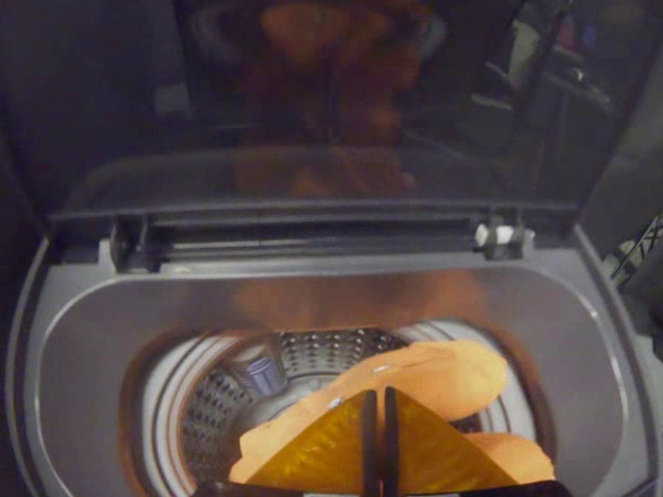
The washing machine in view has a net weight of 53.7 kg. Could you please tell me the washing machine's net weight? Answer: The washing machine's net weight is 53.7 kg.
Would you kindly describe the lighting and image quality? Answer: Dim lighting, slightly soft and grainy
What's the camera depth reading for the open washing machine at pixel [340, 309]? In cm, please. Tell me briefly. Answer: Approximately 20.6 cm.
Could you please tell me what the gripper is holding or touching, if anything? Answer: The gripper appears to be touching or just above a soft orange item, though it isn't clear whether it is holding it.
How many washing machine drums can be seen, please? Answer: Just one
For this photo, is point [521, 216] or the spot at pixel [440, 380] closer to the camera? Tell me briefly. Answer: The spot at pixel [440, 380], by the look of it.
